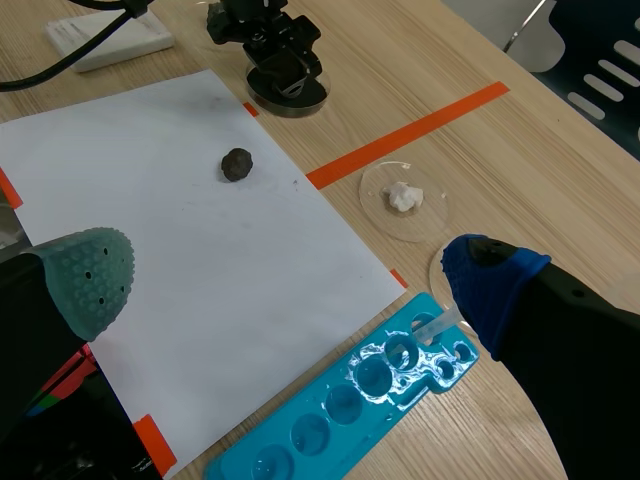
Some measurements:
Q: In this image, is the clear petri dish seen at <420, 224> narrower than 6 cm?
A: no
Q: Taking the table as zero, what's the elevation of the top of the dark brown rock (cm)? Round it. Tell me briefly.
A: Its top is 2 cm up.
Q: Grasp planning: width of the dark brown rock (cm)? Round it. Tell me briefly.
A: I'd say 3 cm.
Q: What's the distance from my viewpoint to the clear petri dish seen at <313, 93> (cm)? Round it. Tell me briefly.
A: Approximately 41 cm.
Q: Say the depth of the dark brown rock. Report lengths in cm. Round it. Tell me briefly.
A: Depth: 33 cm.
